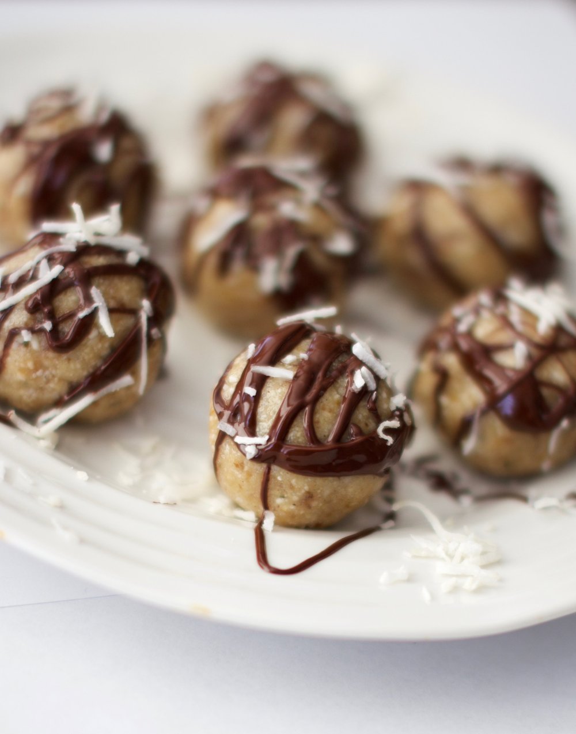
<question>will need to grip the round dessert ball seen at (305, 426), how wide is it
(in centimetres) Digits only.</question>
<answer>3.4</answer>
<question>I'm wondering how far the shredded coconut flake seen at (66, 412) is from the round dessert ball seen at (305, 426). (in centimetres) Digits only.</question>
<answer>4.3</answer>
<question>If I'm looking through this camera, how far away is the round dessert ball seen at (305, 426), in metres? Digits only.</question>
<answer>0.205</answer>
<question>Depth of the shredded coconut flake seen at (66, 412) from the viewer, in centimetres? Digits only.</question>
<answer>21.6</answer>
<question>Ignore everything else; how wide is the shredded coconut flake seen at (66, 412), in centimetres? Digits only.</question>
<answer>0.2</answer>
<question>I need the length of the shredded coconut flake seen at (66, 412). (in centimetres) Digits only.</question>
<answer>2.2</answer>
